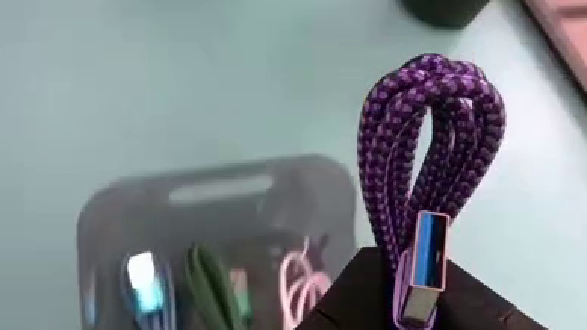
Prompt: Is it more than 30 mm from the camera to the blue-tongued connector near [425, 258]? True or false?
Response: true

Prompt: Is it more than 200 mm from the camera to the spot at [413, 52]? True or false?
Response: true

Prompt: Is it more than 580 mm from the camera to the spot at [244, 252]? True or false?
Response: false

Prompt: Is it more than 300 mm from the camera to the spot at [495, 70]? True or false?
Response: true

